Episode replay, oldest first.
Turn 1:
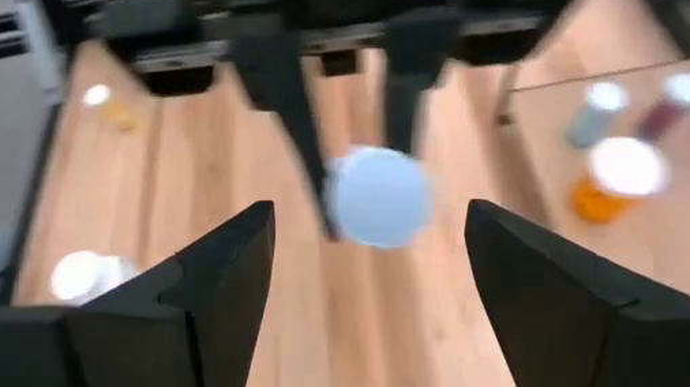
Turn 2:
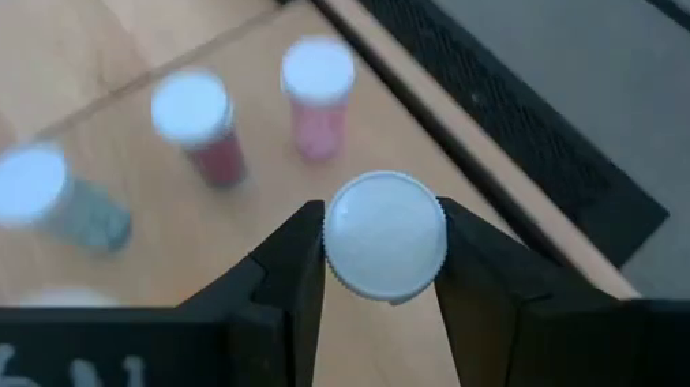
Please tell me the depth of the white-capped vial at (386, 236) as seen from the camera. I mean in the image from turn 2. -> About 88 mm.
